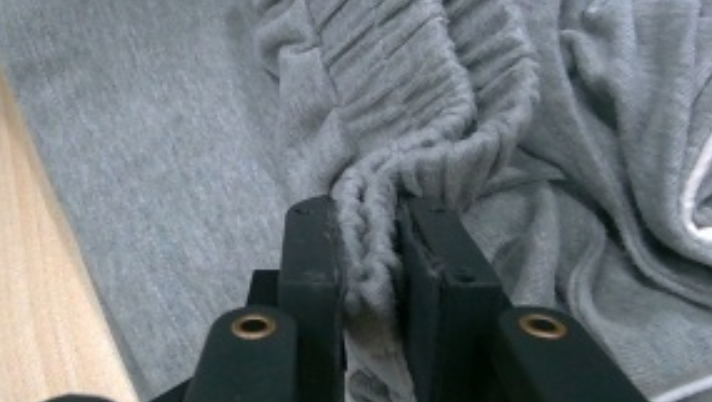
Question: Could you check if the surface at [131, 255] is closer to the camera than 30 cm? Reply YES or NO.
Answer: YES

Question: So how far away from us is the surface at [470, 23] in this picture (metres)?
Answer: Estimated at 0.141 m.

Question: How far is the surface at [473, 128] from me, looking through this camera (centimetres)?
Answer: Approximately 12.8 cm.

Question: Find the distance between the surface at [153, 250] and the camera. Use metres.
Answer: Estimated at 0.153 m.

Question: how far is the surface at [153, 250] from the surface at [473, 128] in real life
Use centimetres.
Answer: That's roughly 9.4 cm.

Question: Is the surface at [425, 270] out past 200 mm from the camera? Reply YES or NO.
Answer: NO

